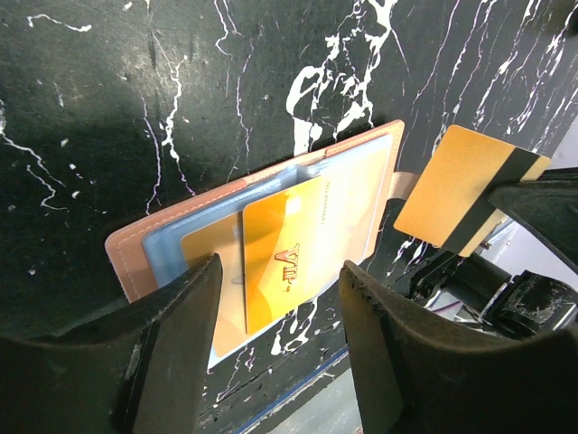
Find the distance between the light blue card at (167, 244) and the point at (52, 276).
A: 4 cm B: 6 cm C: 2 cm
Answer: A
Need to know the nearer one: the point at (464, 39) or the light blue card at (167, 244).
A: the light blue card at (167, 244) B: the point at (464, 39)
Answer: A
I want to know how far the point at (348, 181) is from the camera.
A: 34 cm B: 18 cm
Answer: B
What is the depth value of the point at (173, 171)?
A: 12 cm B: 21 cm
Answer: A
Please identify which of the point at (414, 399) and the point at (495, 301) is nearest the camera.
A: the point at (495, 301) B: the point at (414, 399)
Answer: B
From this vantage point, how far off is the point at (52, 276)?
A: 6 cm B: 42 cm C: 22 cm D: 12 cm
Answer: D
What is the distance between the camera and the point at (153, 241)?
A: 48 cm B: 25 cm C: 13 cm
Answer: C
